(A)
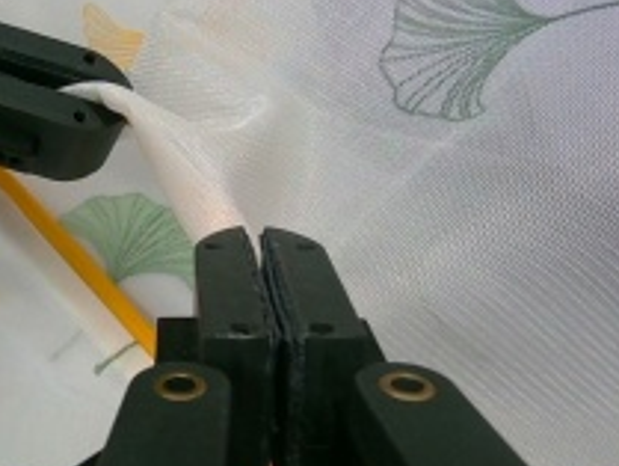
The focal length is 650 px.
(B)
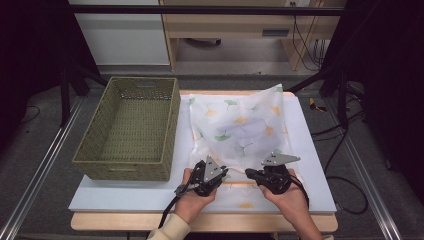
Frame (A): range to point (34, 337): 17.6cm
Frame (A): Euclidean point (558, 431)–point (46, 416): 12.9cm
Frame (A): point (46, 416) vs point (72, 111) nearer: point (72, 111)
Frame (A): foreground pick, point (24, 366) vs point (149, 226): point (24, 366)
